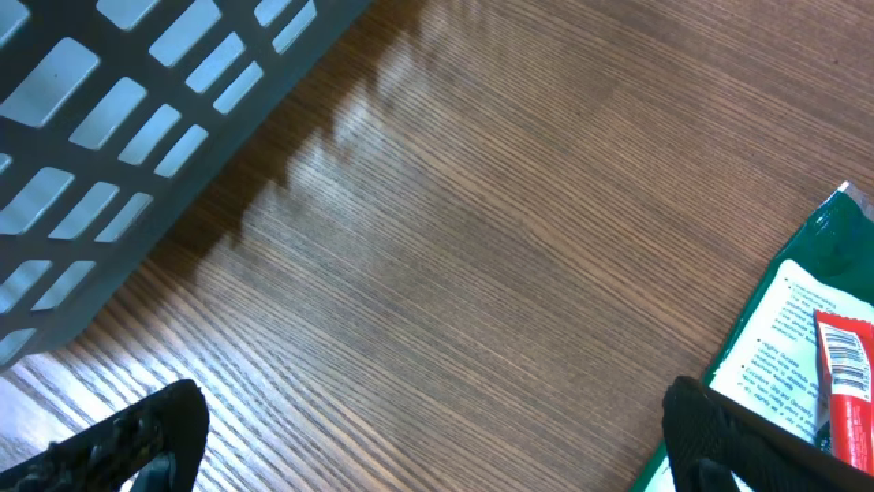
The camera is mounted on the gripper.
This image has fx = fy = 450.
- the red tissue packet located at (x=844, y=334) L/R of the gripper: Right
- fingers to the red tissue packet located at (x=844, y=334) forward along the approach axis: 9.3 centimeters
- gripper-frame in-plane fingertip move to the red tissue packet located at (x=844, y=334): Right 18.7 centimeters and down 5.2 centimeters
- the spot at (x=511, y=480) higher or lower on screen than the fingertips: Lower
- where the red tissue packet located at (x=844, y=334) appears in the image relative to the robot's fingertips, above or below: Above
